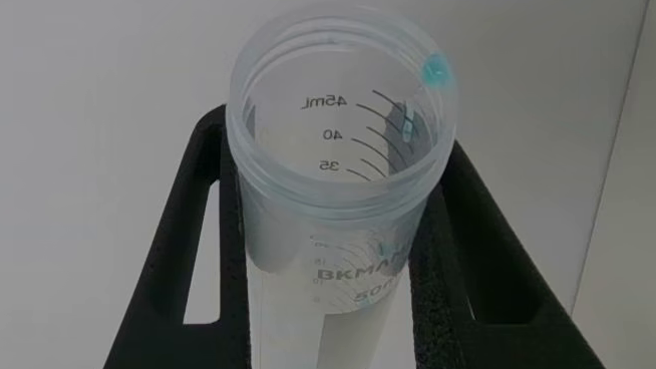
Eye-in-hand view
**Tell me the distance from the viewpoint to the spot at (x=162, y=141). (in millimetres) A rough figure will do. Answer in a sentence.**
Looking through the camera, the spot at (x=162, y=141) is about 278 millimeters away.

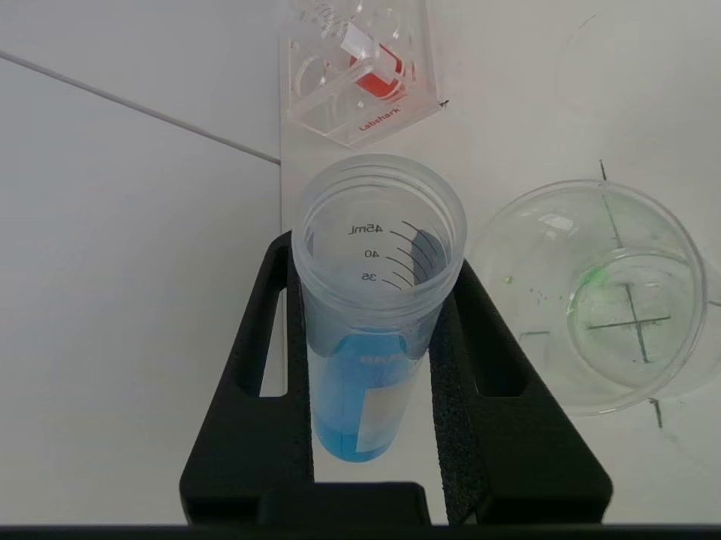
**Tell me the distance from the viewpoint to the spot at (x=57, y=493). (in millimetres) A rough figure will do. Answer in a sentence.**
Looking through the camera, the spot at (x=57, y=493) is about 270 millimeters away.

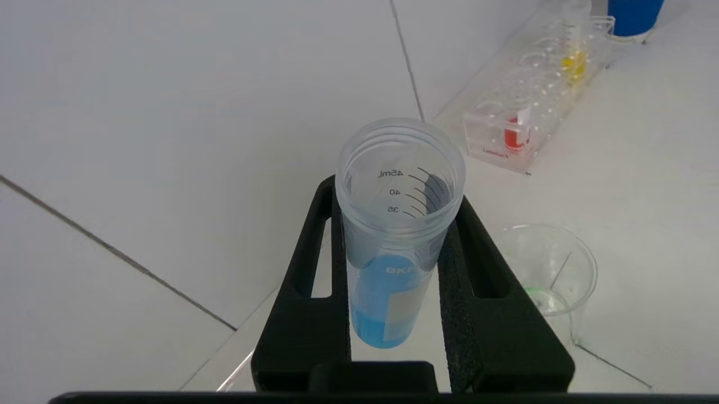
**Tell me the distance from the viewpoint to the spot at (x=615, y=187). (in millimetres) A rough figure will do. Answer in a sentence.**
Looking through the camera, the spot at (x=615, y=187) is about 424 millimeters away.

